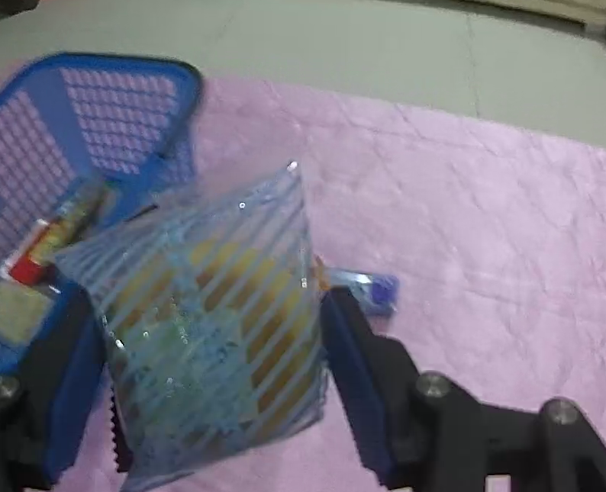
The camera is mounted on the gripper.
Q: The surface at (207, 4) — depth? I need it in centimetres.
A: 140.7 cm.
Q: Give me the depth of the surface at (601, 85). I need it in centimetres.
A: 115.2 cm.
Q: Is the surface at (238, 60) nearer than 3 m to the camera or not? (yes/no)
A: Yes.
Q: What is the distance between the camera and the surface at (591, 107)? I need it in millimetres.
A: 1104 mm.
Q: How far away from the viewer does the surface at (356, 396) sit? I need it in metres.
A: 0.093 m.
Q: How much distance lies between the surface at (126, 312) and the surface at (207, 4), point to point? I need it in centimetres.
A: 157.1 cm.
